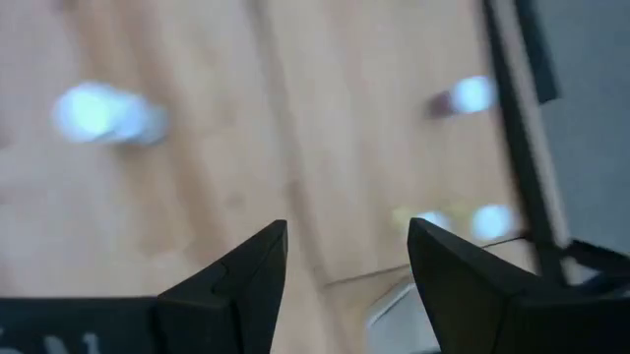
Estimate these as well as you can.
[request] Can you tell how far pixel (462, 255) is from the camera? Tell me briefly.
[reply] Estimated at 7.6 cm.
[request] does pixel (528, 87) exceed 70 cm in distance from the camera
(Y/N)
[reply] N
[request] Tell me how far it is between pixel (462, 255) and pixel (291, 203). Tell me briefly.
[reply] About 27.1 cm, straight-line.
[request] Is pixel (180, 97) further away from the camera than pixel (467, 87)? (Y/N)
[reply] Y
